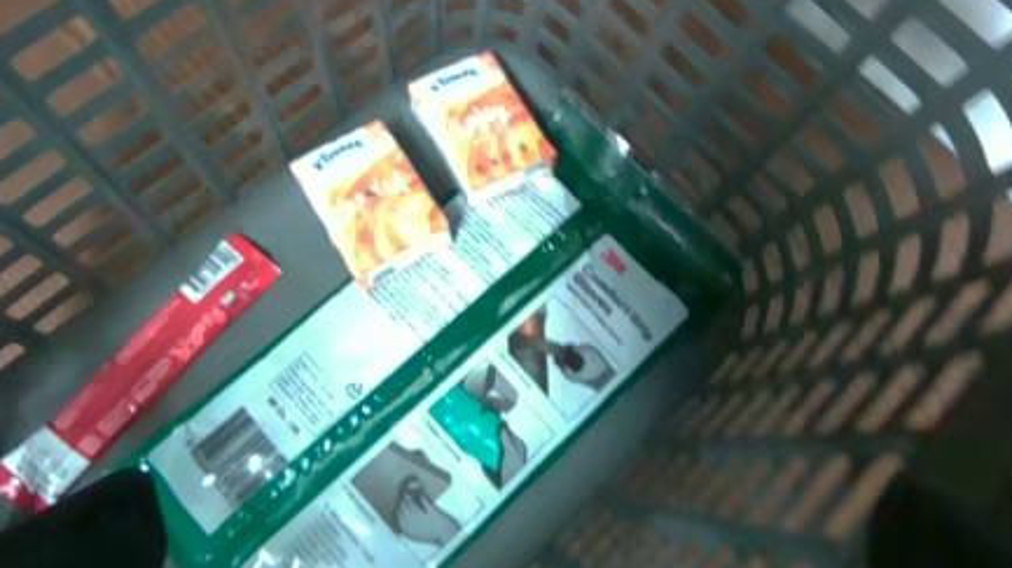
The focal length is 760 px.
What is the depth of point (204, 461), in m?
0.350
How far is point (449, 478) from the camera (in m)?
0.357
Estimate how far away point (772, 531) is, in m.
0.215
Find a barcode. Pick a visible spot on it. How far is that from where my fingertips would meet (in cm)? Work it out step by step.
Where the fingertips would meet: at (504, 513), depth ≈ 9.5 cm
Barcode: at (237, 454), depth ≈ 35.1 cm
Forward = object depth - fingertip depth = 35.1 - 9.5 = 25.6 cm
Right of the fingertips ≈ -12.6 cm
Down from the fingertips ≈ 6.4 cm
Total distance = √(forward² + right² + down²) = √(25.6² + (-12.6)² + 6.4²) = 29.2 cm
